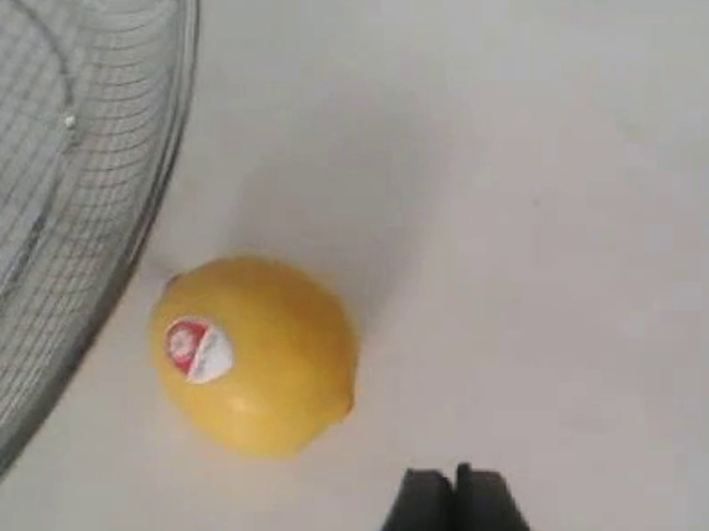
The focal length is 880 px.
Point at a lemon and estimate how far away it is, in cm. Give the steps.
Pixel: (255, 359)
Edges: (151, 356), (358, 356)
Size in pixels = 358 − 151 = 207 px
Actual size ≈ 5.9 cm
Distance = focal length × actual size ÷ size in pixels = 880 × 5.9 ÷ 207 = 25.1 cm
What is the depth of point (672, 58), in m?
0.396
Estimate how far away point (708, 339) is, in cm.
34.5
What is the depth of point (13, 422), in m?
0.278
